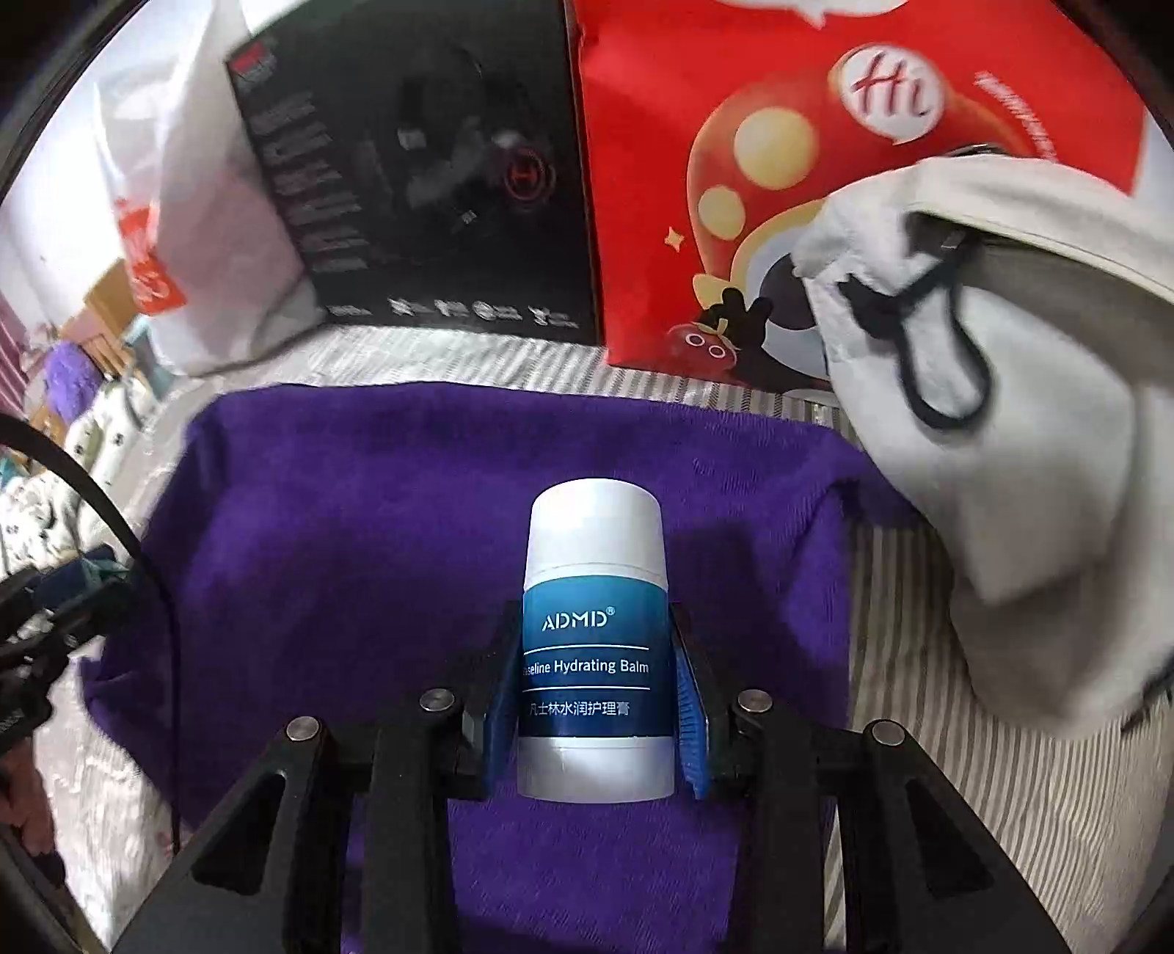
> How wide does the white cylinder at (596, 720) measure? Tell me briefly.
Approximately 1.3 in.
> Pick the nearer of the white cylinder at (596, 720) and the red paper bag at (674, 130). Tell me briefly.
The white cylinder, by the look of it.
